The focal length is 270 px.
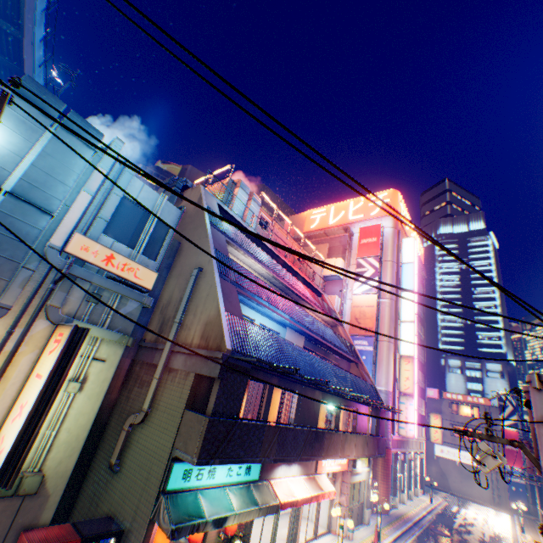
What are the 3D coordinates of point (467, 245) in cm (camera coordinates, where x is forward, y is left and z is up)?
(7669, -5524, 731)

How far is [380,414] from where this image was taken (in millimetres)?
20016

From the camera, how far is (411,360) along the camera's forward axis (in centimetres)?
2614

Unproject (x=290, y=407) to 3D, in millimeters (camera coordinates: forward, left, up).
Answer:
(14023, -986, -7034)

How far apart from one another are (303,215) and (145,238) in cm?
3424

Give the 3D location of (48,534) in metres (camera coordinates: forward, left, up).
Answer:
(6.84, 5.61, -6.62)

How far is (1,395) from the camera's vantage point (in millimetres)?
6734

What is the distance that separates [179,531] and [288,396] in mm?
7629

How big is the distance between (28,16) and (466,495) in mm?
64733

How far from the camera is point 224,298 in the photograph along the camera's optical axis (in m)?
10.9

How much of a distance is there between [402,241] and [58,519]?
3462 centimetres

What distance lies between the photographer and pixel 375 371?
85.0 feet

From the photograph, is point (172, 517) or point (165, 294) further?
point (165, 294)

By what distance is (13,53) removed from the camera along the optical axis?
66.1 ft

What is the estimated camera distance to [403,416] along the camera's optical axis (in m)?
24.5

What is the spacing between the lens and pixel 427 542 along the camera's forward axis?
18266 mm

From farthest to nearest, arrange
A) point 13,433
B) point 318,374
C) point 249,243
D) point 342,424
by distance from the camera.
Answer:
point 342,424 > point 249,243 > point 318,374 > point 13,433

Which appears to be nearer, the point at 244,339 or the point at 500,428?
the point at 244,339

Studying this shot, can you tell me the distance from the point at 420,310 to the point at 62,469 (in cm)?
4106

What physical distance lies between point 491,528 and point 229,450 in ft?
107

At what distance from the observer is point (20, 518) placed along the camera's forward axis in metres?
6.81

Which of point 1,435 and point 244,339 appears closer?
point 1,435

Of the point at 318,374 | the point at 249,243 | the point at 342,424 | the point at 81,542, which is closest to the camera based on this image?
the point at 81,542
